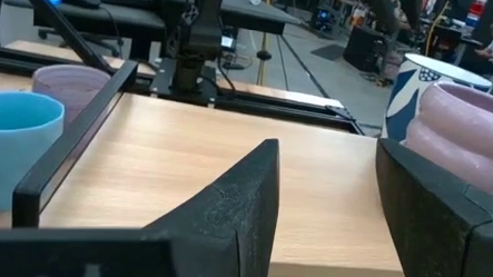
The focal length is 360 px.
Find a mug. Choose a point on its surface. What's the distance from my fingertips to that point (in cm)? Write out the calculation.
Where the fingertips would meet: pixel (332, 150), depth ≈ 10.9 cm
Mug: pixel (12, 120), depth ≈ 37.9 cm
Ahead = object depth − fingertip depth = 37.9 − 10.9 = 27.0 cm
Right of the fingertips ≈ -31.2 cm
Down from the fingertips ≈ 1.5 cm
Straight-line distance = √(ahead² + right² + down²) = √(27.0² + (-31.2)² + 1.5²) = 41.3 cm
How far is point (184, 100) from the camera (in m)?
0.679
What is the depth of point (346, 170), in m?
0.338
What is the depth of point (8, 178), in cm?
34.5
